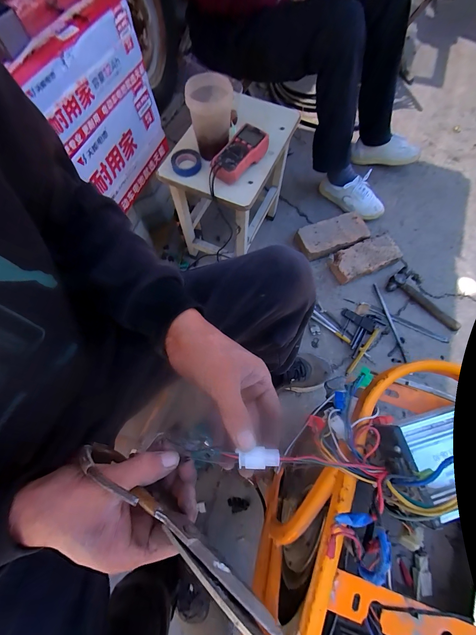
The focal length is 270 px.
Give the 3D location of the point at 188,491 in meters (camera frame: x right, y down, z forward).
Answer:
(-0.042, 0.149, 0.227)

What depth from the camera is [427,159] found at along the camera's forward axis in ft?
3.625

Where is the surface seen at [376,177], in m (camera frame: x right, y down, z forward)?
(0.554, -0.562, 1.062)

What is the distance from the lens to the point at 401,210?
1023mm

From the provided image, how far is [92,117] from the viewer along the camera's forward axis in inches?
21.19

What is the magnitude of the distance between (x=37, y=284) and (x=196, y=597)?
0.704m

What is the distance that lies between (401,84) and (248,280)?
1.685m

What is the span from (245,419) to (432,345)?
846mm

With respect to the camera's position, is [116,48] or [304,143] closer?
[116,48]

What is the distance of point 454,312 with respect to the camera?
2.860 feet

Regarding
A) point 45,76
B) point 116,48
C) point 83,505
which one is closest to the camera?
point 83,505

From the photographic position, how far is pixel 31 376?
252mm

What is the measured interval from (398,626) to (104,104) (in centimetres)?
87.6

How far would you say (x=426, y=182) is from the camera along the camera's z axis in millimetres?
1068

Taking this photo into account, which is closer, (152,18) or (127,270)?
(127,270)

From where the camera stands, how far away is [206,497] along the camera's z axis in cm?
67.7

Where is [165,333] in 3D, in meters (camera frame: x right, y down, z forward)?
(-0.074, 0.016, 0.269)

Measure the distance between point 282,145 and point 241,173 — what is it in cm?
13.8

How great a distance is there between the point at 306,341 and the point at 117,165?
70.3cm

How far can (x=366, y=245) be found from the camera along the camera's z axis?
2.945ft

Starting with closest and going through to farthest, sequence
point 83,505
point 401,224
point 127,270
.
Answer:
point 83,505 → point 127,270 → point 401,224

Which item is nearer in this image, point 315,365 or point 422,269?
point 315,365

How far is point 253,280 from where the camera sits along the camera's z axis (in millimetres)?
347
